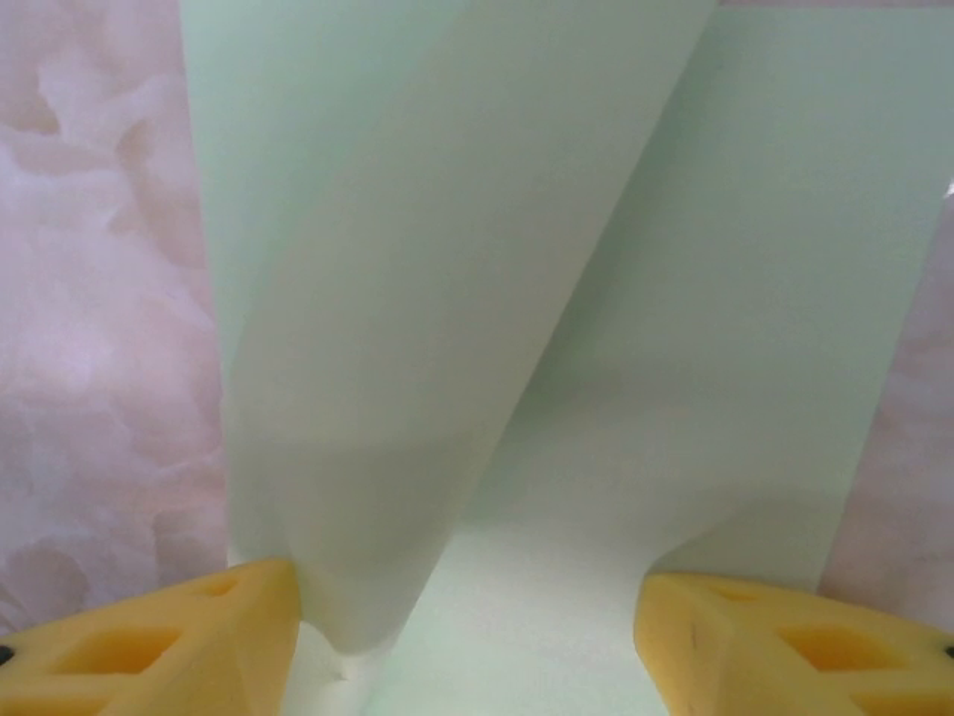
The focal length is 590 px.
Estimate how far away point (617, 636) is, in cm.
8.8
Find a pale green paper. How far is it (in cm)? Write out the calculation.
Position in the image: (701, 402)
Opposite edges: (567, 315), (856, 460)
Size in the image = √((856 − 567)² + (460 − 315)²) = 323 px
True size ≈ 4.0 cm
Distance = focal length × true size / size in the image = 590 × 4.0 / 323 = 7.3 cm
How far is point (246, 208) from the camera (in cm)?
8.6
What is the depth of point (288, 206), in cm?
8.3
